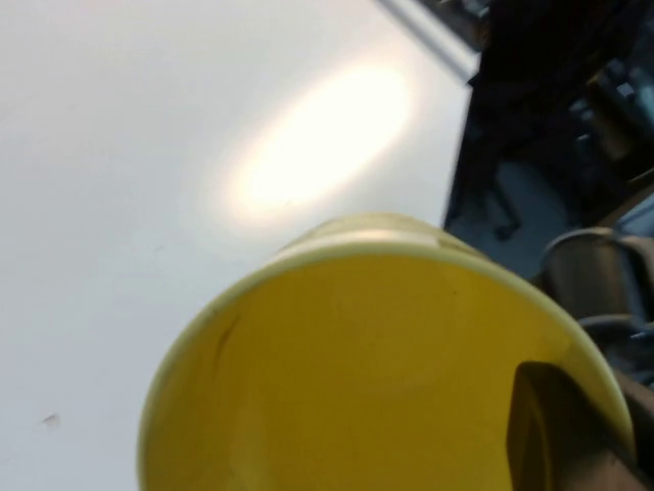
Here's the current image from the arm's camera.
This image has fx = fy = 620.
<question>Tell me how far it is between pixel [102, 345] and pixel [329, 161]. (Unit: cm) Digits only.</question>
<answer>33.8</answer>
<question>Looking at this photo, what's the depth of pixel [27, 32], in cm? Digits only.</question>
<answer>50.0</answer>
<question>Which is closer: pixel [614, 293], pixel [362, 450]?</question>
<answer>pixel [362, 450]</answer>
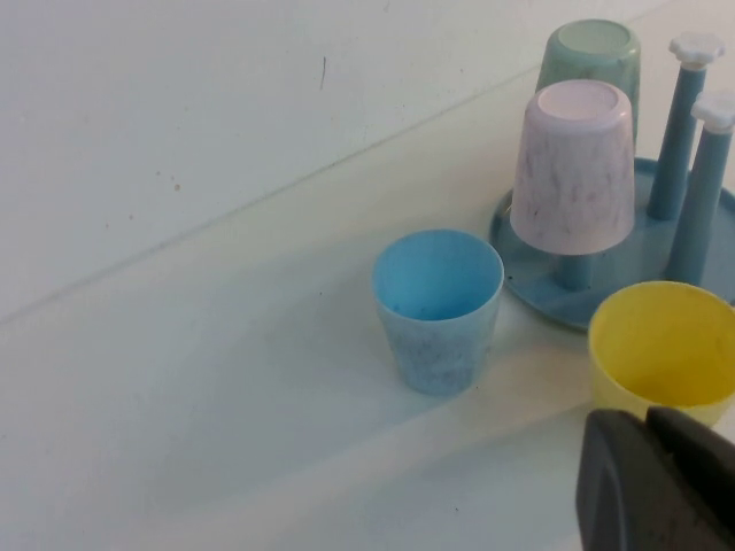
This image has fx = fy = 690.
<question>Tell me how far it is between pixel [244, 522] and pixel [511, 119]. (Unit: cm) Digits only.</question>
<answer>45.1</answer>
<question>Looking at this photo, what's the depth of pixel [244, 522], in cm? Digits only.</question>
<answer>43.9</answer>
<question>Which is closer: pixel [184, 491], pixel [544, 260]?</question>
<answer>pixel [184, 491]</answer>
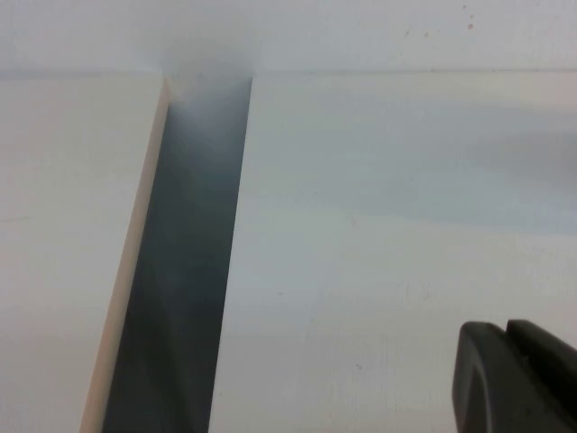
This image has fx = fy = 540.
<question>Tell me how far it is between pixel [270, 36] and pixel [188, 142]. (Unit: cm) Digits only.</question>
<answer>17.8</answer>
<question>Looking at this photo, what's the depth of pixel [155, 15], in cm? Digits only.</question>
<answer>57.4</answer>
<question>Which is closer: pixel [491, 237], pixel [432, 384]?</question>
<answer>pixel [432, 384]</answer>
